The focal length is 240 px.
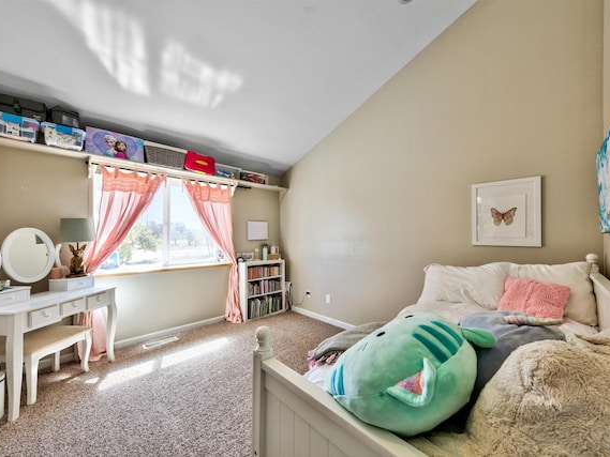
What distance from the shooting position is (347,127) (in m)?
3.18

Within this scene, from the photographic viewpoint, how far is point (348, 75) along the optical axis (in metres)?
2.56

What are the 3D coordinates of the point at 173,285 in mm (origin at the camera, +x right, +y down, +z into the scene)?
(-1615, 699, 3061)

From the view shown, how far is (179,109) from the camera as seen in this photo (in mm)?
2555

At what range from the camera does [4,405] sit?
178 cm

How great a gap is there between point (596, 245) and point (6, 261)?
4549 mm

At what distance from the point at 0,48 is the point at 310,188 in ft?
9.83

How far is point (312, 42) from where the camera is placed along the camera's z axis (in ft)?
7.07

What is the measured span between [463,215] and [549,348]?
2027mm

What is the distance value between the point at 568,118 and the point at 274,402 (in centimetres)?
271

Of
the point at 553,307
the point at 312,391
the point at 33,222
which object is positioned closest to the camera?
the point at 312,391

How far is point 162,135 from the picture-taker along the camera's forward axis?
2.92 m

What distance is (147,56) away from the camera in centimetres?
198

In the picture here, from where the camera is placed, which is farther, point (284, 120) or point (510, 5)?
point (284, 120)

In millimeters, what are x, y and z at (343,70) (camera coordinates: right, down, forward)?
(404, -1627, 2487)

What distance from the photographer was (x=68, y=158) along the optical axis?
8.05ft

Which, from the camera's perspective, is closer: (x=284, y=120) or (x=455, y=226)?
(x=455, y=226)

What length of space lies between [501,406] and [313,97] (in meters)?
2.94

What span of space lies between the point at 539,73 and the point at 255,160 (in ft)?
10.5

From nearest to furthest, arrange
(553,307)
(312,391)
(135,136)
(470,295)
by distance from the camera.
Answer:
1. (312,391)
2. (553,307)
3. (470,295)
4. (135,136)

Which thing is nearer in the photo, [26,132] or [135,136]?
[26,132]

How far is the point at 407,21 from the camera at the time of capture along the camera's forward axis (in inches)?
85.1

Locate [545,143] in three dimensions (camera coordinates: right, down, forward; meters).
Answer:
(1.90, -0.67, 1.87)
